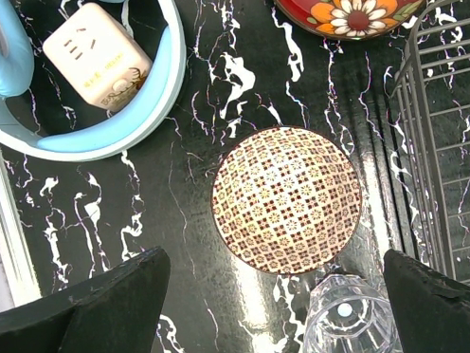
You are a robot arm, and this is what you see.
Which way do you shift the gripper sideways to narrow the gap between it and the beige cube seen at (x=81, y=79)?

left

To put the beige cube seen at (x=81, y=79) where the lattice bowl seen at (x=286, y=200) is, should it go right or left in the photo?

right

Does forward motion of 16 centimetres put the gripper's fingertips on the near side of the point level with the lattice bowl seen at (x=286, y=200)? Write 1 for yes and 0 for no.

0

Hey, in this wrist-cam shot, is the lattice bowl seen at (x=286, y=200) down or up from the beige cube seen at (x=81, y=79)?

down

